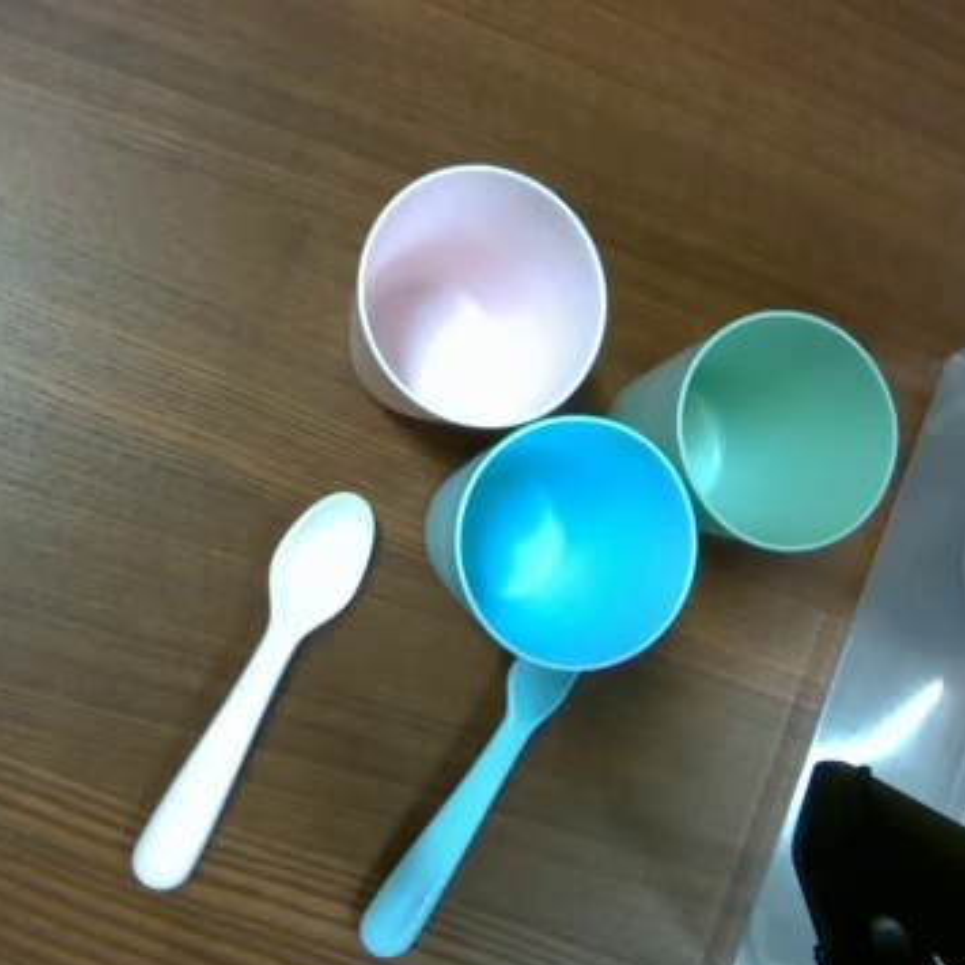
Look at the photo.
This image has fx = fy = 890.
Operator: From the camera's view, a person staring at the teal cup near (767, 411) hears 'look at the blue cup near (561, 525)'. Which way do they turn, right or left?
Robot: Left
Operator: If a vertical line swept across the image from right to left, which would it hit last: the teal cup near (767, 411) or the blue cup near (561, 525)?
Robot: The blue cup
